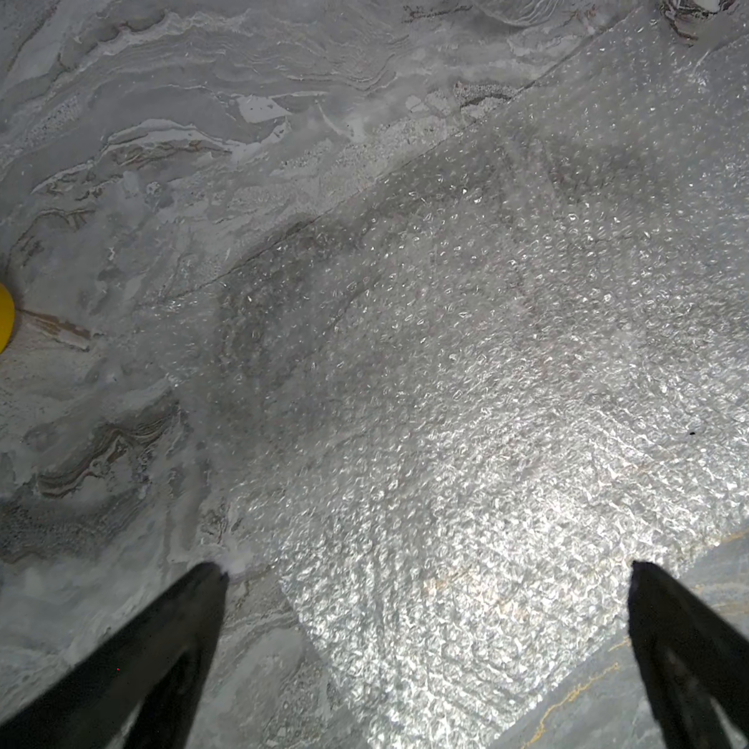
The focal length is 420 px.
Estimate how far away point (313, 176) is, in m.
0.29
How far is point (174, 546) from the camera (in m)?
0.25
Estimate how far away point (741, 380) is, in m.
0.28
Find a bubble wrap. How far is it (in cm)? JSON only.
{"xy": [558, 349], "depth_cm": 27.6}
